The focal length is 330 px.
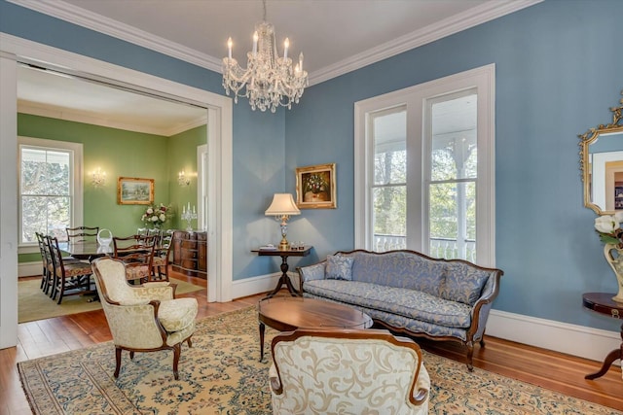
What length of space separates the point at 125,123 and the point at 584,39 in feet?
26.8

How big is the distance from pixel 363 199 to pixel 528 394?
2.78 metres

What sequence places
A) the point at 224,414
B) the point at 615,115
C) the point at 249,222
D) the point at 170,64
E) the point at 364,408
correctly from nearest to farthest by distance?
the point at 364,408 → the point at 224,414 → the point at 615,115 → the point at 170,64 → the point at 249,222

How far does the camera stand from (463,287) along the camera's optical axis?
10.3 feet

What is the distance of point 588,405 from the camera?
7.22ft

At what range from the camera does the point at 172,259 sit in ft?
25.3

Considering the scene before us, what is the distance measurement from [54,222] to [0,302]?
14.4ft

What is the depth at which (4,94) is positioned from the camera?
315 cm

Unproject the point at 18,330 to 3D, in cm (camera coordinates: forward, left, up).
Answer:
(353, 314, -132)

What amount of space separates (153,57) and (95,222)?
473 centimetres

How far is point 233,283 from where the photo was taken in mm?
4949

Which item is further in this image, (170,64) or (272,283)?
(272,283)

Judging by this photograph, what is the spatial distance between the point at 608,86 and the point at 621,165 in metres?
0.70

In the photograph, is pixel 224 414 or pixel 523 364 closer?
pixel 224 414

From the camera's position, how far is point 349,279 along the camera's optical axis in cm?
414

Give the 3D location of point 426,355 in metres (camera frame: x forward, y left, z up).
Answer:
(3.00, -1.05, -1.35)

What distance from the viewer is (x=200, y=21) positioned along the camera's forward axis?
3639 mm

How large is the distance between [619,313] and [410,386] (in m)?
2.06

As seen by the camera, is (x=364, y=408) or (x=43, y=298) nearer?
(x=364, y=408)

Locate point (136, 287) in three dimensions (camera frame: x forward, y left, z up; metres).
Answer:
(3.21, 1.70, -0.78)

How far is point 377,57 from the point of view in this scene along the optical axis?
4379 mm

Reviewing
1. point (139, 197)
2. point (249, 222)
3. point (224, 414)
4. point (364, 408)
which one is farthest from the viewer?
point (139, 197)

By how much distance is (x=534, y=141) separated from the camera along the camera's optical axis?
3174 mm
